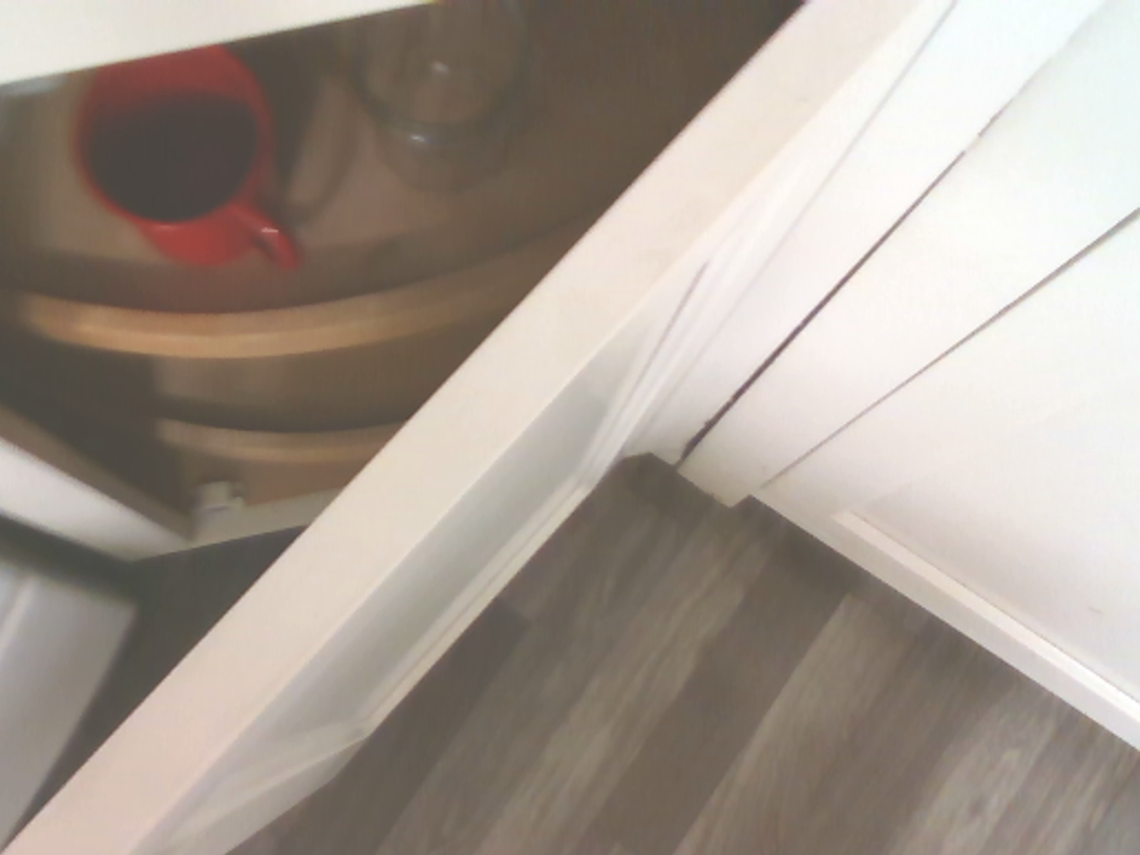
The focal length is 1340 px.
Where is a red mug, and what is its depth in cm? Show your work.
Location: (175, 144)
Endpoints: (92, 189), (272, 151)
Span in pixels = √((272 - 92)² + (189 - 151)²) = 184 px
Actual span ≈ 8.6 cm
Depth = focal length · actual span / span in pixels = 1340 · 8.6 / 184 = 62.6 cm
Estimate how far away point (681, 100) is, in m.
0.676
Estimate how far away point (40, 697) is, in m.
0.893
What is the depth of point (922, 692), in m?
1.066
